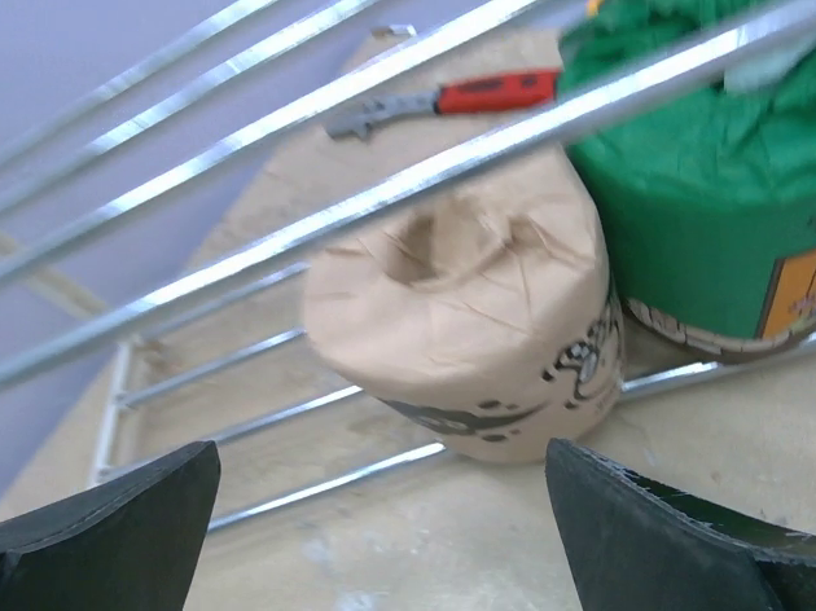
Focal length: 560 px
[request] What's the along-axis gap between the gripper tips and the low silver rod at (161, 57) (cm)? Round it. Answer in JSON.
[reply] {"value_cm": 21}
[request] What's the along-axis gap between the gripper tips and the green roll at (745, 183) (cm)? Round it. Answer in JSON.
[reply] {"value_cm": 5}
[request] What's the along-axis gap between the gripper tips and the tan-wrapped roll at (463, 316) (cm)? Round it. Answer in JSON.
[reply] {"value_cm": 5}
